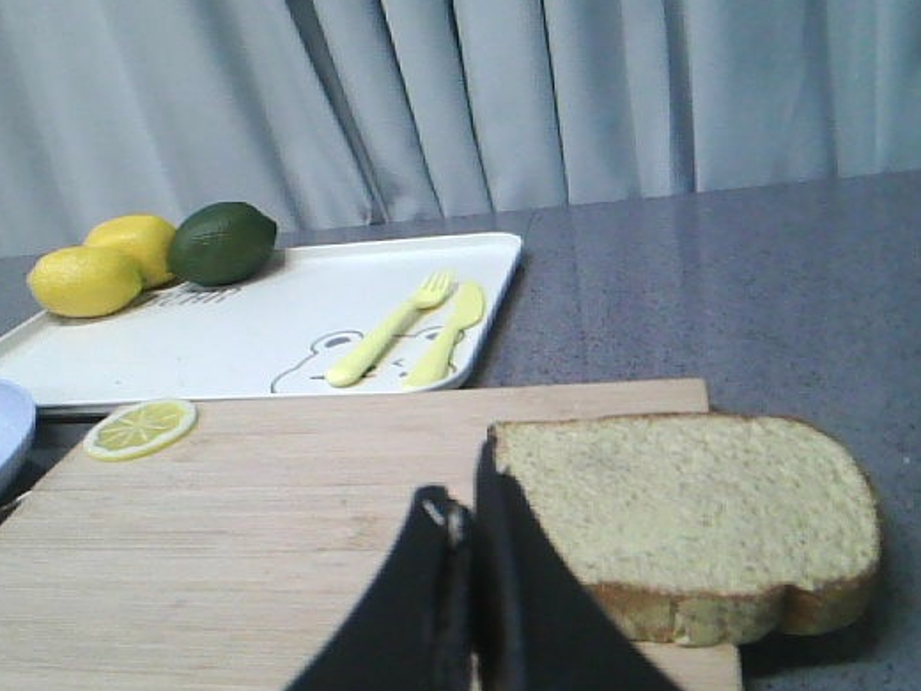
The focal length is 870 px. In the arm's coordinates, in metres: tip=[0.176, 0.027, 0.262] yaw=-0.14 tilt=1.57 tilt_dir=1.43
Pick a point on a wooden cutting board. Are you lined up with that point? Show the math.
Wooden cutting board: pixel (153, 594)
Going straight down, the gripper lands: below the image
Offset right in the image ≈ -0.147 m
Offset up in the image ≈ 0.183 m
Image right, in the arm's axes = (cos(yaw), sin(yaw)) = (cos(-0.14), sin(-0.14)) = (0.990, -0.140)
Image up, in the arm's axes = (-sin(yaw), cos(yaw)) = (0.140, 0.990)
Move = offset right * image right + offset up * image up = -0.147 * (0.990, -0.140) + 0.183 * (0.140, 0.990) = (-0.120, 0.202) m
Target = tip + move = (0.176, 0.027) + (-0.120, 0.202) = (0.056, 0.229) m
Length of the move = sqrt((-0.120)^2 + 0.202^2) = 0.235 m
Lined up (within 0.02 m)? 0.235 >= 0.02, so no
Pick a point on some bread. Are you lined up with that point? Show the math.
Bread: pixel (712, 528)
Going straight down, the gripper lands: below the image
Offset right in the image ≈ 0.065 m
Offset up in the image ≈ 0.159 m
Image right, in the arm's axes = (cos(yaw), sin(yaw)) = (cos(-0.14), sin(-0.14)) = (0.990, -0.140)
Image up, in the arm's axes = (-sin(yaw), cos(yaw)) = (0.140, 0.990)
Move = offset right * image right + offset up * image up = 0.065 * (0.990, -0.140) + 0.159 * (0.140, 0.990) = (0.087, 0.148) m
Target = tip + move = (0.176, 0.027) + (0.087, 0.148) = (0.263, 0.175) m
Length of the move = sqrt(0.087^2 + 0.148^2) = 0.172 m
Lined up (within 0.02 m)? 0.172 >= 0.02, so no
